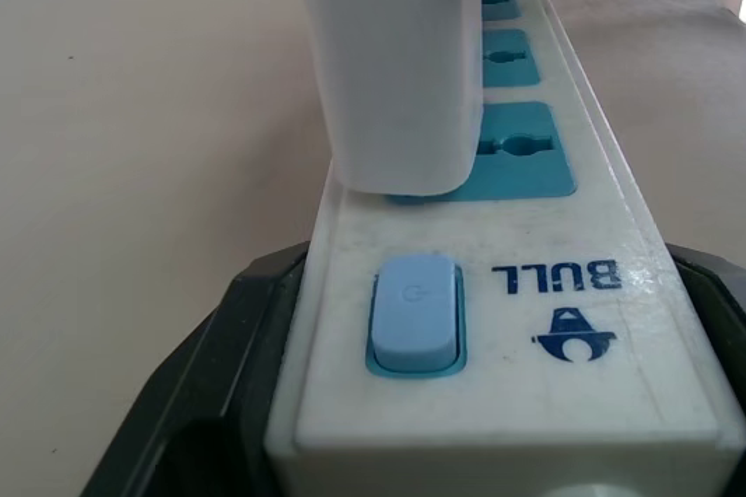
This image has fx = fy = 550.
Tell me which of the switch at pixel (416, 315) and the blue socket at pixel (517, 147) is more distant from the lens.
=> blue socket
How far is the charger at pixel (381, 37) from me, looking through this camera? [m] Number only.
=> 0.072
Grasp planning: width of the switch at pixel (416, 315)? [m] Number only.
=> 0.011
